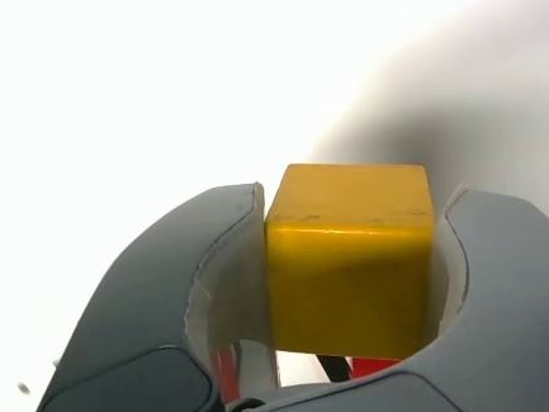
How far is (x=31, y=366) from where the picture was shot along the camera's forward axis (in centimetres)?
37.2

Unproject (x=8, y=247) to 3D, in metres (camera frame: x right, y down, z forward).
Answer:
(-0.183, 0.029, 0.334)

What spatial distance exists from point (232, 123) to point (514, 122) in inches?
6.02

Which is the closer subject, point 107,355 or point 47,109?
point 107,355

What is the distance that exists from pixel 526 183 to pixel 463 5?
0.103 meters

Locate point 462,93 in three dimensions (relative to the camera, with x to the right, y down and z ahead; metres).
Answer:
(0.099, -0.059, 0.266)

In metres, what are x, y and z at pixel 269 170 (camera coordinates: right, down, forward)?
(-0.003, -0.020, 0.293)

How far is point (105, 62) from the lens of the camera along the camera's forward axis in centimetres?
28.0

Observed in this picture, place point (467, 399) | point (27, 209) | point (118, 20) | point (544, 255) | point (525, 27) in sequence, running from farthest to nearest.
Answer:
1. point (27, 209)
2. point (118, 20)
3. point (525, 27)
4. point (544, 255)
5. point (467, 399)

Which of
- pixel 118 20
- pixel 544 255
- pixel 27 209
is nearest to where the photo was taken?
pixel 544 255

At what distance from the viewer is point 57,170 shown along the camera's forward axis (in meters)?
0.308

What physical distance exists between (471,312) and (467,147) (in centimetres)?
22.4

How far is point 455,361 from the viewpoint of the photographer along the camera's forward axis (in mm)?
64

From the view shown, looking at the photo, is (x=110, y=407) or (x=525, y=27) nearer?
(x=110, y=407)

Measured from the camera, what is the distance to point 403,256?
110 millimetres

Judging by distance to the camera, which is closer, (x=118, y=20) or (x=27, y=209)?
(x=118, y=20)

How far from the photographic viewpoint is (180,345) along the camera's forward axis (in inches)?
2.93

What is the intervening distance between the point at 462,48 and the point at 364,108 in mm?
56

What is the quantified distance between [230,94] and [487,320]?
0.755 ft

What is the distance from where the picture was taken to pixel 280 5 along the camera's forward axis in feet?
0.853

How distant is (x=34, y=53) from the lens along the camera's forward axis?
28.3 centimetres

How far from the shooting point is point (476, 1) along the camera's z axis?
25.0cm

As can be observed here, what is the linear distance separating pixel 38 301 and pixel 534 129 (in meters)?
0.337
